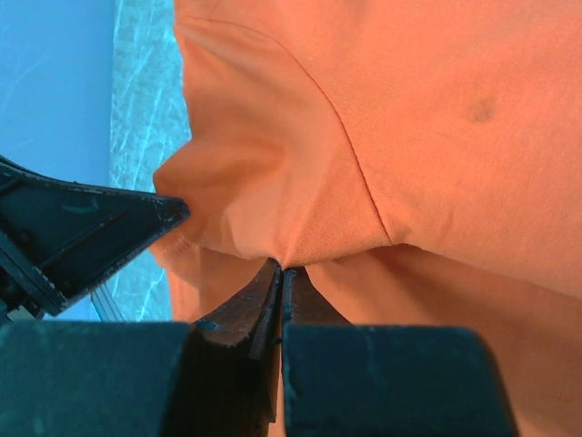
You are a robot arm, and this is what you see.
Q1. Where along the depth axis is the spot at pixel (201, 368), counting from the camera? Reply in plain English.
A1. The depth is 1.5 inches.

Q2. Depth ordering question: the spot at pixel (58, 31) in front of the spot at pixel (198, 225) relative to the camera?
A2. No

Q3. What's the z-distance of the spot at pixel (220, 420) from the camera? Reply in plain English.
A3. 1.9 inches or so.

